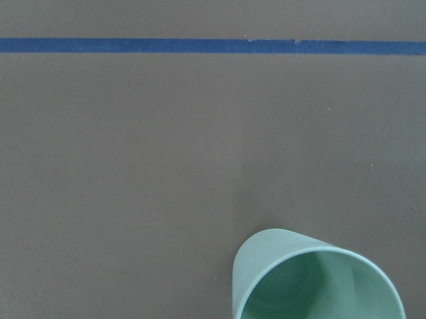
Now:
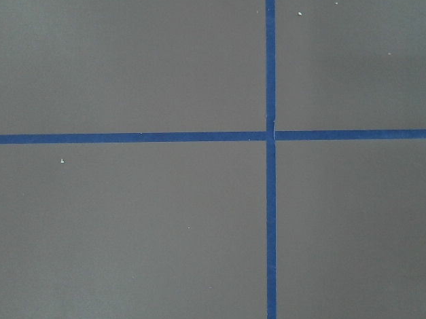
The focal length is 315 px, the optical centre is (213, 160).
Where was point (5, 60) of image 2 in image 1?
out of view
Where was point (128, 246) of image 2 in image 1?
out of view
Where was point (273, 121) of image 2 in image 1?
out of view
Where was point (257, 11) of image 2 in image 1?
out of view
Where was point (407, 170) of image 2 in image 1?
[129, 102]
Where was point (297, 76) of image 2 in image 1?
out of view
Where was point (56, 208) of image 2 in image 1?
out of view
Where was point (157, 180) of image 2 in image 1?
out of view
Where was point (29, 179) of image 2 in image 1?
out of view
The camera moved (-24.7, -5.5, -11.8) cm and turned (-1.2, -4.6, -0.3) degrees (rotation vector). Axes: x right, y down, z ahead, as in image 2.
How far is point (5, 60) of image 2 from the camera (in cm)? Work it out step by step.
Same point in image 1: out of view, so can't triangulate
Depth ≈ 34.2 cm
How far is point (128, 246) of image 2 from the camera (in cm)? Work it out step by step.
Same point in image 1: out of view, so can't triangulate
Depth ≈ 34.5 cm
